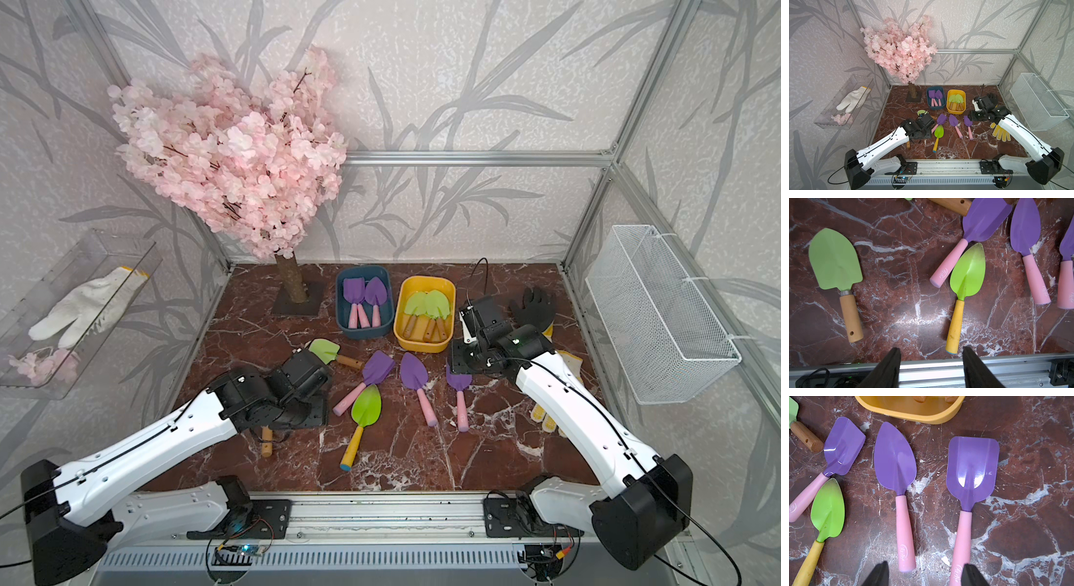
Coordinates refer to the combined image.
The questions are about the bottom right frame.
Tell me the sideways distance I'd have to cover to line up with the bright green shovel seen at [828, 508].
Answer:
left: 7.0 inches
Going 17 inches along the direction the fingers point: short of the bright green shovel seen at [828, 508] still? (yes/no)
Answer:
no
